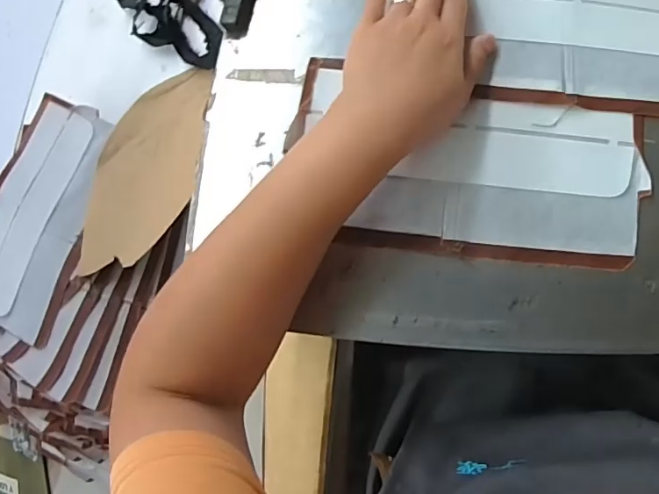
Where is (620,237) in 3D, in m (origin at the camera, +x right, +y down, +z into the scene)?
(0.180, -0.003, 0.303)

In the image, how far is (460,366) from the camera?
0.48 m

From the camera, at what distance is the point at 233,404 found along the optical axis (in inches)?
12.56

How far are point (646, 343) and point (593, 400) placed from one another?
0.520 feet

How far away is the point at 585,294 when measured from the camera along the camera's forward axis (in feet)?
1.00

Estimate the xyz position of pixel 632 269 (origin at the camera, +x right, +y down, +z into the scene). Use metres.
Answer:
(0.188, 0.018, 0.301)

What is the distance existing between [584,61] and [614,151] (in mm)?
67

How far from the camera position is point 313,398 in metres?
0.46

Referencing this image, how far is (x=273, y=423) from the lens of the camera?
18.43 inches

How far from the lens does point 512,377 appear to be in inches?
18.07

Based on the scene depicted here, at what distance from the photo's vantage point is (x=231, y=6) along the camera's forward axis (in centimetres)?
37.3

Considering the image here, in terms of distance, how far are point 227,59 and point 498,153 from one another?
0.685 feet

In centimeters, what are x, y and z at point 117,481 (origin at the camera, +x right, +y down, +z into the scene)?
(-11.2, 11.8, 24.0)

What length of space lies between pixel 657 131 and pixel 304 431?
0.37 meters

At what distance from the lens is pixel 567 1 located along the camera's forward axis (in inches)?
12.74

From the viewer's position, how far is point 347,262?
0.34 metres
